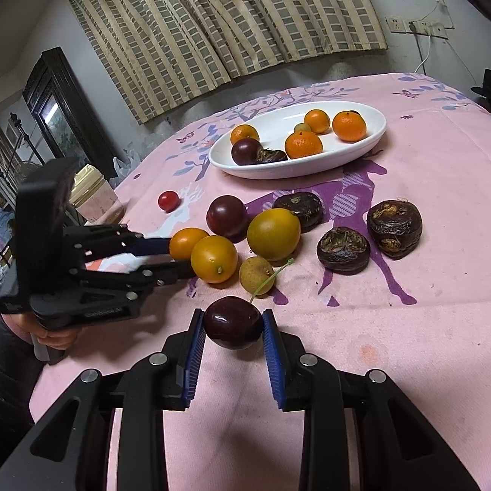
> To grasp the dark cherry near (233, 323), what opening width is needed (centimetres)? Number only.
3
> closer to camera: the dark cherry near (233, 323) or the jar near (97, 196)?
dark cherry
